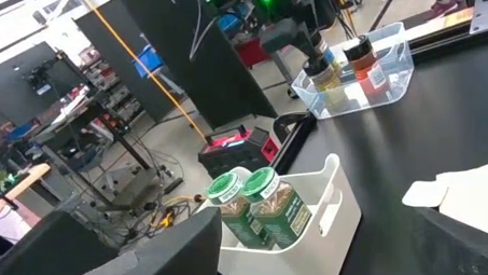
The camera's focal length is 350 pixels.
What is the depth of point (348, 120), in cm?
61.1
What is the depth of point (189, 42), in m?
2.935
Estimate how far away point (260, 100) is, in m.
3.005
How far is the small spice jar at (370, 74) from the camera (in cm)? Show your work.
Physical size ≈ 10.0 cm
Edges: (355, 44), (383, 99)
Apparent size = √((383 - 355)² + (99 - 44)²) = 62 px
Distance from the camera = focal length · physical size / apparent size = 350 · 10.0 / 62 = 56.5 cm
